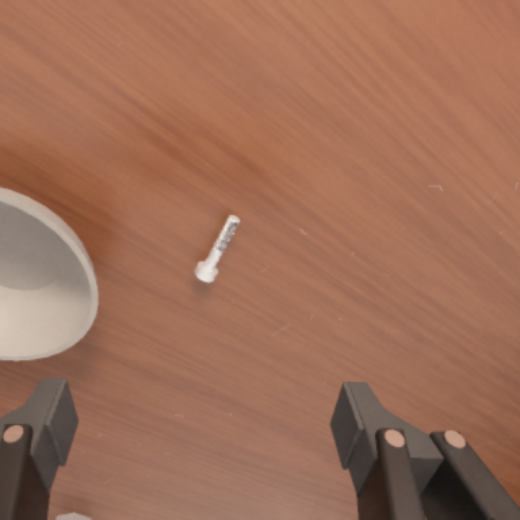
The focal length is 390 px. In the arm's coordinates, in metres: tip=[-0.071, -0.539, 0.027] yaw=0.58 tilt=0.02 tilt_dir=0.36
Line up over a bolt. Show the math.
Bolt: at (224, 236)
Going straight down, the gripper lands at: (202, 242)
Error right in the picture ≈ 0.010 m
Error up in the picture ≈ 0.009 m
Picture right, in the arm's axes = (cos(yaw), sin(yaw)) = (cos(0.58), sin(0.58)) = (0.836, 0.548)
Picture up, in the arm's axes = (-sin(yaw), cos(yaw)) = (-0.548, 0.836)
Move = error right × picture right + error up × picture up = 0.010 × (0.836, 0.548) + 0.009 × (-0.548, 0.836) = (0.003, 0.013) m
Goal = tip + move = (-0.071, -0.539) + (0.003, 0.013) = (-0.068, -0.526) m
Distance to move = √(0.003² + 0.013²) = 0.013 m
Lined up to begin with (within 0.02 m)? 0.013 < 0.02, so yes
